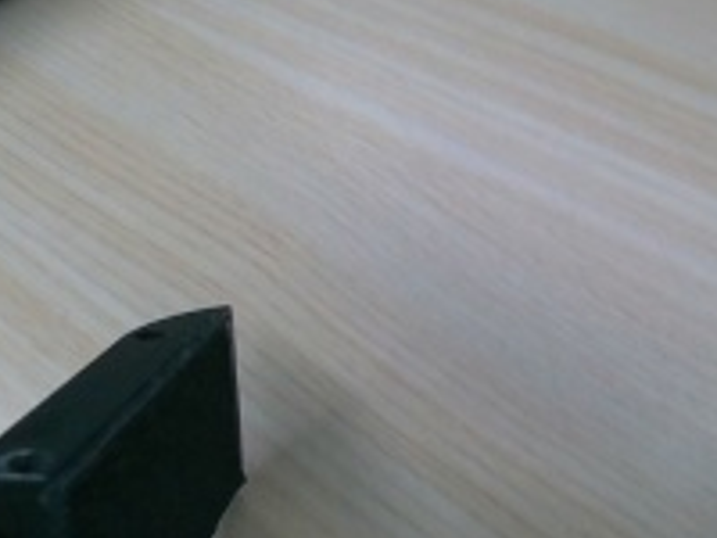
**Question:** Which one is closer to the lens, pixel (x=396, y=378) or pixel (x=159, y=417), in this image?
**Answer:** Pixel (x=159, y=417)

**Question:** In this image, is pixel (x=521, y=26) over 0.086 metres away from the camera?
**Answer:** Yes

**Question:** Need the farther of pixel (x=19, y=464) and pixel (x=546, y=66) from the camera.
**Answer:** Pixel (x=546, y=66)

